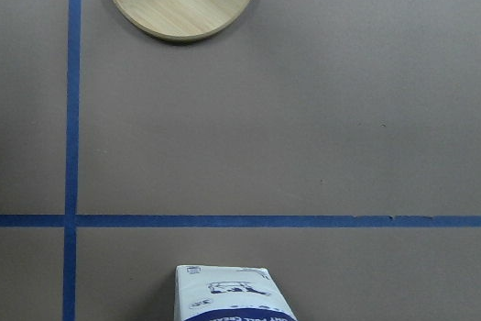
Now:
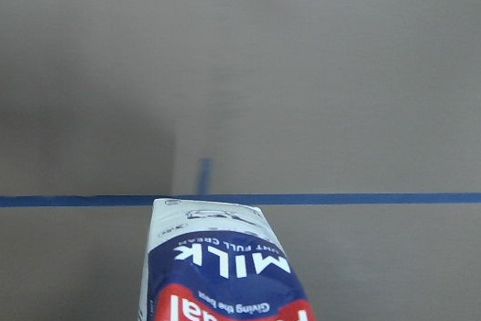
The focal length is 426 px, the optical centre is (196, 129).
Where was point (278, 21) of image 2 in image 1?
out of view
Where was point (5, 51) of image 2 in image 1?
[346, 68]
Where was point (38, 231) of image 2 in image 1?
[376, 253]
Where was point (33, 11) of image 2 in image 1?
[373, 28]
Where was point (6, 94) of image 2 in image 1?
[347, 111]
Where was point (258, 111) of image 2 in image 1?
out of view
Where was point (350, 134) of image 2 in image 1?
out of view
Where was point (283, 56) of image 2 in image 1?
out of view
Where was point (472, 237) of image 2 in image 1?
out of view
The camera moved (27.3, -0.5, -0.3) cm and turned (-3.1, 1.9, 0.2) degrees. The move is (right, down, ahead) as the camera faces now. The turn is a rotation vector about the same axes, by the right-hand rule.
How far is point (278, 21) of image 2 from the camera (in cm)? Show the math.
In image 1: out of view, so can't triangulate
Depth by eye ≈ 37.5 cm
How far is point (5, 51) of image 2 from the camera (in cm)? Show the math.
In image 1: (346, 68)
Lens distortion: small
Without the rotation = (346, 68) rotated by (3.1, -1.9, -0.2) degrees = (331, 45)
Parallax in x = 331 - 5 = 326 px
Pixels from centre = 331 - 196 = 135 px
Depth = (focal length × move right - pixels from centre × move ahead) / parallax = (426 × 27.3 - 135 × (-0.3)) / 326 = (11629.8 - (-40.5)) / 326 = 11670.3 / 326 = 35.8 cm
